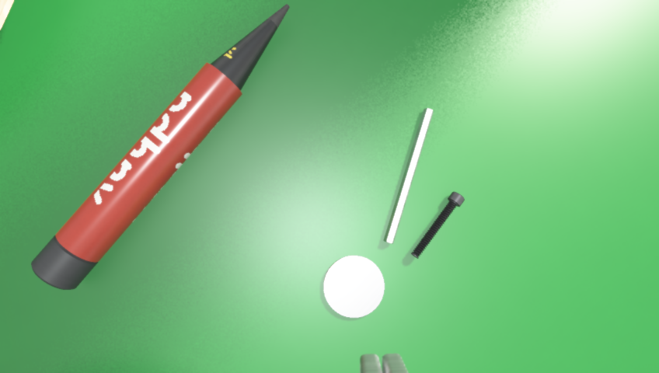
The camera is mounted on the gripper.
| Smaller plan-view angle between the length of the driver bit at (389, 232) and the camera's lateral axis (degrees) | 72 |
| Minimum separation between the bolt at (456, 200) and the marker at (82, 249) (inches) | 3.8 |
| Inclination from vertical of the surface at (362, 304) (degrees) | 90 |
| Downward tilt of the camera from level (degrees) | 84 |
